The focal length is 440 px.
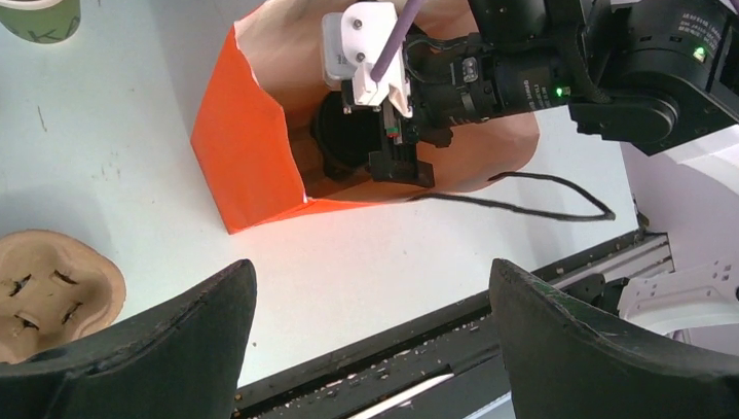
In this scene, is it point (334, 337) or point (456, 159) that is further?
point (334, 337)

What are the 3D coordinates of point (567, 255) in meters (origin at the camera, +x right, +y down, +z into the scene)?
(0.330, 0.077, 0.725)

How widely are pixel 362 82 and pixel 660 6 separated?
176 millimetres

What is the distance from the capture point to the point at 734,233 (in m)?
0.742

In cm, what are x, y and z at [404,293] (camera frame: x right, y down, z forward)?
(4.6, 11.1, 58.2)

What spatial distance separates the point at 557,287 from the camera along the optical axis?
0.701 meters

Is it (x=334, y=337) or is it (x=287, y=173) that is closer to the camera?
(x=287, y=173)

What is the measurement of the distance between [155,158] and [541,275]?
1.872 ft

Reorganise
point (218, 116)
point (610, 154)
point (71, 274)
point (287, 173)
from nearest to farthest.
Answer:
point (287, 173) → point (218, 116) → point (71, 274) → point (610, 154)

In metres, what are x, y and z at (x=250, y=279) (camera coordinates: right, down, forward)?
(-0.038, 0.022, 0.142)

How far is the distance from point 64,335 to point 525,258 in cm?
59.0

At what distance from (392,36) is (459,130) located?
0.152m

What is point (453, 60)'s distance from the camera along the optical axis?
12.11 inches

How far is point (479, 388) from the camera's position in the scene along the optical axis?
0.614 metres

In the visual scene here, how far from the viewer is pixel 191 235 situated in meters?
0.475

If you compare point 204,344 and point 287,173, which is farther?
point 287,173

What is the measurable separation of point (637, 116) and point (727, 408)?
0.786 ft

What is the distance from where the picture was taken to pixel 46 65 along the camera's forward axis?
1.420 feet

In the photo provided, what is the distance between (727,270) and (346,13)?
1.395 ft

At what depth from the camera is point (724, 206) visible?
746 mm

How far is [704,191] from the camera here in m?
0.769

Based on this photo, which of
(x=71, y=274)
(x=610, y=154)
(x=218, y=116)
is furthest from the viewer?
(x=610, y=154)

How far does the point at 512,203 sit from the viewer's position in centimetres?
68.2
